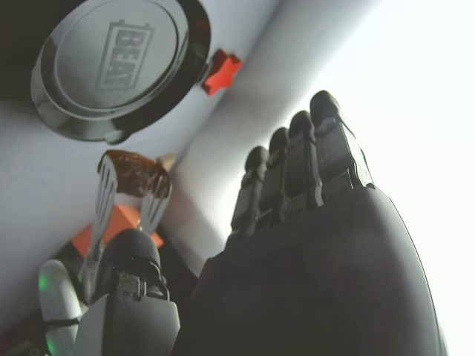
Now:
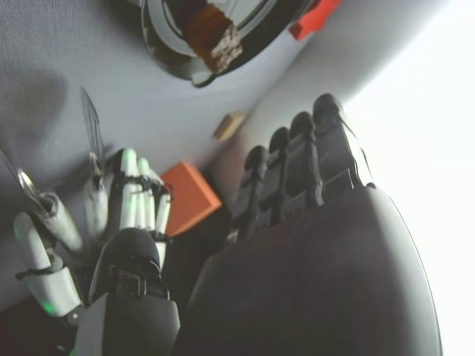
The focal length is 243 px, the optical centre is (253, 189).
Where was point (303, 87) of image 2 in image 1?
[226, 130]
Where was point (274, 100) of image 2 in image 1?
[203, 142]
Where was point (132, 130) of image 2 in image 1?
[49, 185]
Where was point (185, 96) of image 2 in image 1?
[104, 150]
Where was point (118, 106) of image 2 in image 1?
[28, 168]
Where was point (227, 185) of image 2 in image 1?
[169, 222]
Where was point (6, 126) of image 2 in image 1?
out of view
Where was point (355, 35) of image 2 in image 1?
[262, 88]
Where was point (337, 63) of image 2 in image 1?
[251, 110]
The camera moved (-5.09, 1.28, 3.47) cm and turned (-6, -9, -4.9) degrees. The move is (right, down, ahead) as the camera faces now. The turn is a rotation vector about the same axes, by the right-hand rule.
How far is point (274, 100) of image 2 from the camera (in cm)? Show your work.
Same point in image 1: (203, 142)
Lens distortion: small
With the camera's turn undone = (203, 142) rotated by (6, 9, 4.9) degrees = (246, 114)
Shift in x = 246 − 274 = -28 px
Pixels from centre = 246 − 253 = -7 px
Depth = (focal length × move right − pixels from centre × move ahead) ÷ shift = (243 × (-5.09) − (-7) × 3.47) ÷ (-28) = (-1236.87 − (-24.29)) ÷ (-28) = -1212.58 ÷ (-28) = 43.3 cm
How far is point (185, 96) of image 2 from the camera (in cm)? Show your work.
Same point in image 1: (104, 150)
Lens distortion: small
With the camera's turn undone = (104, 150) rotated by (6, 9, 4.9) degrees = (154, 117)
Shift in x = 154 − 185 = -31 px
Pixels from centre = 154 − 253 = -99 px
Depth = (focal length × move right − pixels from centre × move ahead) ÷ shift = (243 × (-5.09) − (-99) × 3.47) ÷ (-31) = (-1236.87 − (-343.53)) ÷ (-31) = -893.34 ÷ (-31) = 28.8 cm
